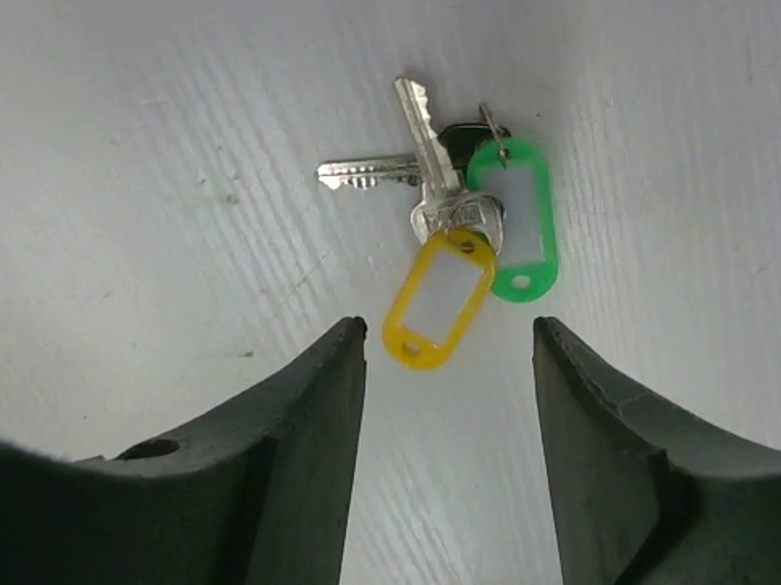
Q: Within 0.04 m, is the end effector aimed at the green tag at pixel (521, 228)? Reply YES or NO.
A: YES
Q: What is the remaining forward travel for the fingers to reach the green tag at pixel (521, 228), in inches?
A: 1.5
